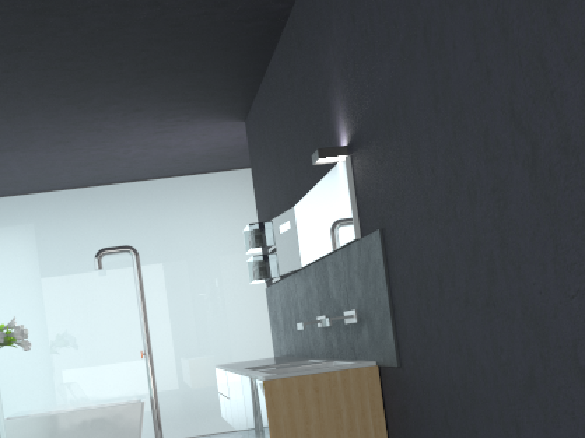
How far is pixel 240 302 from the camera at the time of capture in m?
18.0

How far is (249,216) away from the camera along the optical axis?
18.1 metres

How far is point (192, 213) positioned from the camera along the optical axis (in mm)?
18036

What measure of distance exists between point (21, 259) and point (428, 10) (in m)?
13.0

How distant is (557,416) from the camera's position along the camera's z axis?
174 inches

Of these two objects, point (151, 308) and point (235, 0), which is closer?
point (235, 0)

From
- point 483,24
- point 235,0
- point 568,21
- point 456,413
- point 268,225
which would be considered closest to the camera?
point 568,21

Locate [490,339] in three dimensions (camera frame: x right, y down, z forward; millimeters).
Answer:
(829, 504, 5180)

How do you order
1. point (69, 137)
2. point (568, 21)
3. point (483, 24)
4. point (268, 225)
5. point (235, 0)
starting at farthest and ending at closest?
point (69, 137)
point (268, 225)
point (235, 0)
point (483, 24)
point (568, 21)

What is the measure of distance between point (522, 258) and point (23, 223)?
45.7ft

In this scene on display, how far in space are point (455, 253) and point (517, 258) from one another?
91 centimetres

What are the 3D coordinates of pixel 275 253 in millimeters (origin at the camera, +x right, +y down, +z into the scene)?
(-178, 359, 12619)

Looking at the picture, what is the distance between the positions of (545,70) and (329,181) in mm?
4483

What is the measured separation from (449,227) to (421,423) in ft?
4.96

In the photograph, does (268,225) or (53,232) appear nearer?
(268,225)

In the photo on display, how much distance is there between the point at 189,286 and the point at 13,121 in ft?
19.4

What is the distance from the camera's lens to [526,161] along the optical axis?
176 inches

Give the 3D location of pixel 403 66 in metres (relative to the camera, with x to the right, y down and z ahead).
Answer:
(0.55, -0.75, 6.19)

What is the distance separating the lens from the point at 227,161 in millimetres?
17334

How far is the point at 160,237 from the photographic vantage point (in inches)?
706

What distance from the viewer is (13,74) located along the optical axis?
10.6m

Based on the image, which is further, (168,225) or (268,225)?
(168,225)

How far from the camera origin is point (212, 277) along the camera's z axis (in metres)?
18.0
